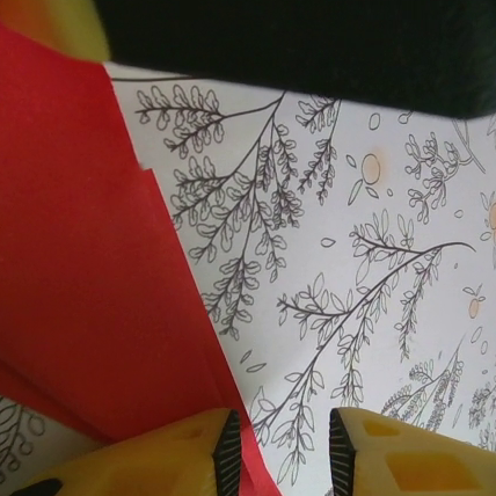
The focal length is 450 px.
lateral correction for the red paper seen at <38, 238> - 1.5 in to the left
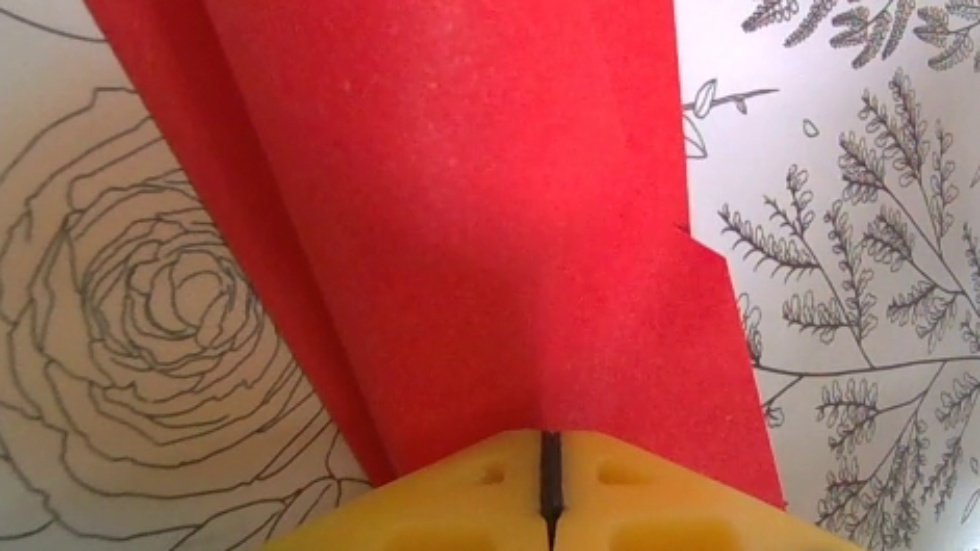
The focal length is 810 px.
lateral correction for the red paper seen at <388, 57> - 0.6 in to the left
